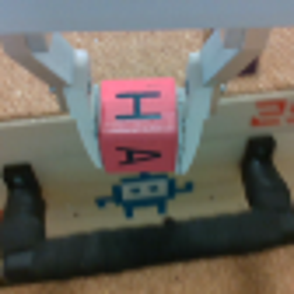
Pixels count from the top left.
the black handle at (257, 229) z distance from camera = 273 mm
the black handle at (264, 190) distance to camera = 288 mm
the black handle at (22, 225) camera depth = 272 mm
